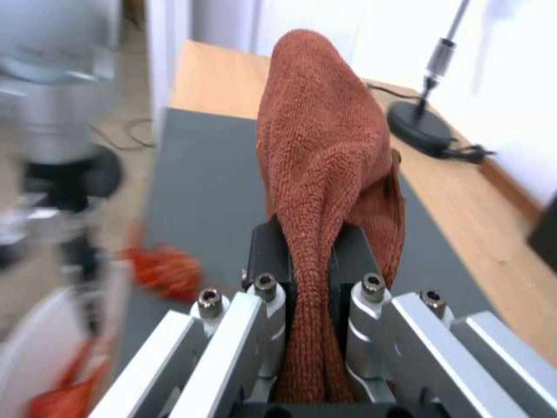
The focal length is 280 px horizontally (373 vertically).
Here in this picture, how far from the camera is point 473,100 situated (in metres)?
0.647

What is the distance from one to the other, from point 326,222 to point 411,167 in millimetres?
448

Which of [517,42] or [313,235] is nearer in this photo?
[313,235]

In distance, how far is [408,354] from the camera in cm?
7.3

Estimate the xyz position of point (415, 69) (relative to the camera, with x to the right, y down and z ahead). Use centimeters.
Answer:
(40.9, -32.4, 84.6)

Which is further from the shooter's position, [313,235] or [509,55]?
[509,55]

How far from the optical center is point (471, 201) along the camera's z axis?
0.477 m

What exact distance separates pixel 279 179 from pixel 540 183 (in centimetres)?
60.9

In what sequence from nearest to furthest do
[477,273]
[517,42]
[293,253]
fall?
[293,253]
[477,273]
[517,42]

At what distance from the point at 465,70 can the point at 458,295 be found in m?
0.533

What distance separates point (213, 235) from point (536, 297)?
16.17 inches

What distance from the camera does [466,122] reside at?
66.4 cm

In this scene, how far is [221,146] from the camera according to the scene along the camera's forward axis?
38.3cm

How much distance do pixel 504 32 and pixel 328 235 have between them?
2.354ft

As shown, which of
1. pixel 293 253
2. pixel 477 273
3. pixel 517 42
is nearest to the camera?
pixel 293 253

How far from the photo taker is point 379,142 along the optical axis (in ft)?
0.449

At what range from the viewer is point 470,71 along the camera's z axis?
2.156ft

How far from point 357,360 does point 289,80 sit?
0.099m

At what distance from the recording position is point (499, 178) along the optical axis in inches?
21.11

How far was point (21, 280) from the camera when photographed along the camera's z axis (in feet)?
3.338

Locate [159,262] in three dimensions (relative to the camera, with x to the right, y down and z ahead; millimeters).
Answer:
(-102, 32, 239)

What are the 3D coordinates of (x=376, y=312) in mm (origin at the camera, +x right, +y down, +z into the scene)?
(29, 23, 85)

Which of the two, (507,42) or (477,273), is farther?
(507,42)
